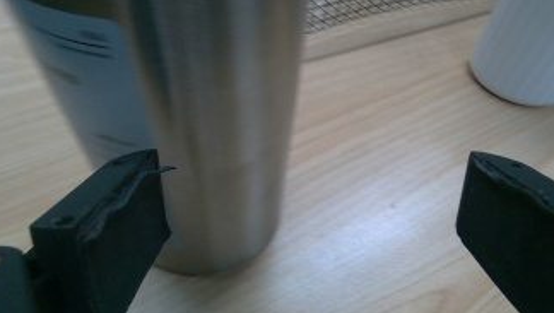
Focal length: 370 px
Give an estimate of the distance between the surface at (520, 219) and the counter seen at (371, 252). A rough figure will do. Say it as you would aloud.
Thirteen centimetres.
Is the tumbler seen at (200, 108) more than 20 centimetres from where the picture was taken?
No.
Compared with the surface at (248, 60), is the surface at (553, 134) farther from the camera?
Yes.
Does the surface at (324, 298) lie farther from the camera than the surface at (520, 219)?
Yes.
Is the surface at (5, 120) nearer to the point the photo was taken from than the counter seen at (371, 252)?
No.
